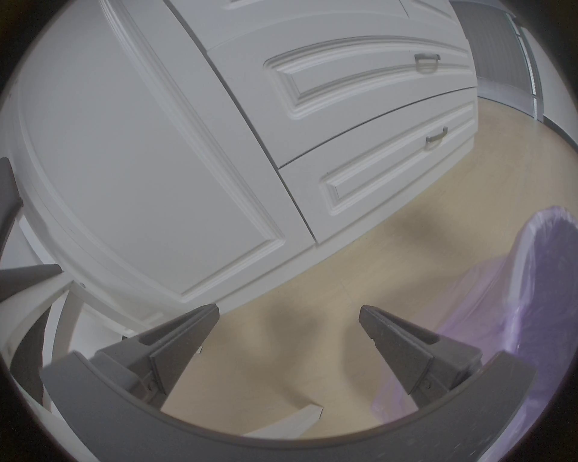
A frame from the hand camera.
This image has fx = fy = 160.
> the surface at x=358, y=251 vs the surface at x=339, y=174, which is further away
the surface at x=358, y=251
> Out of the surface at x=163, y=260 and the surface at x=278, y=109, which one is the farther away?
the surface at x=163, y=260
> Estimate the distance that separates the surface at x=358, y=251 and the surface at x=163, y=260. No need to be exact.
43 cm
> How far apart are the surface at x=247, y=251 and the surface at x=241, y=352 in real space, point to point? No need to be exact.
27 cm
